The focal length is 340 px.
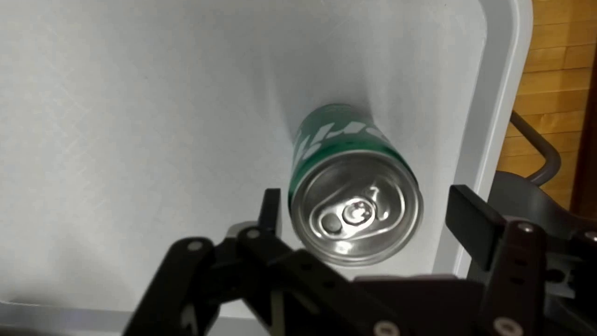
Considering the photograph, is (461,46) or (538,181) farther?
(538,181)

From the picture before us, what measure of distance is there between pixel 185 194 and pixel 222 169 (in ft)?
0.11

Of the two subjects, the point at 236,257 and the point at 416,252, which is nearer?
the point at 236,257

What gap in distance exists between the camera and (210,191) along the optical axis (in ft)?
0.81

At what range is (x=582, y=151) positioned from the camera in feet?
3.32

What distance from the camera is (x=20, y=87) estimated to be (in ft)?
0.74

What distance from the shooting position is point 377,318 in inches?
2.80

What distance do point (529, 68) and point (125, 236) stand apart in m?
1.07

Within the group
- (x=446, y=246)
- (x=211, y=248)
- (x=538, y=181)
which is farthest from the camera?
(x=538, y=181)

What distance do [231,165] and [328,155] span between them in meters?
0.12

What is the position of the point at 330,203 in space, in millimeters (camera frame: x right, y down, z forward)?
(12, 17, 145)

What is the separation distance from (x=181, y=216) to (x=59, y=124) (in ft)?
0.34

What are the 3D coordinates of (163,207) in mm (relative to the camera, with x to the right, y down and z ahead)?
(-102, 32, 252)

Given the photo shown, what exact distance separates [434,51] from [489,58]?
0.117 feet

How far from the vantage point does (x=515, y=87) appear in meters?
0.22

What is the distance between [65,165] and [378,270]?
0.24 metres

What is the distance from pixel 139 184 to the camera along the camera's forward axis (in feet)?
0.81

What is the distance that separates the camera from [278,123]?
0.764ft

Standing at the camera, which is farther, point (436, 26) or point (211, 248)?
point (436, 26)

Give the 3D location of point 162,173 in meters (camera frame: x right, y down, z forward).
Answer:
(-0.100, 0.007, 0.244)

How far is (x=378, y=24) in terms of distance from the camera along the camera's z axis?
0.21 metres

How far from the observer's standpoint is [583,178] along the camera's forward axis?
1022mm

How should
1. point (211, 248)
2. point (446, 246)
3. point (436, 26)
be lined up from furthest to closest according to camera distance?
point (446, 246)
point (436, 26)
point (211, 248)
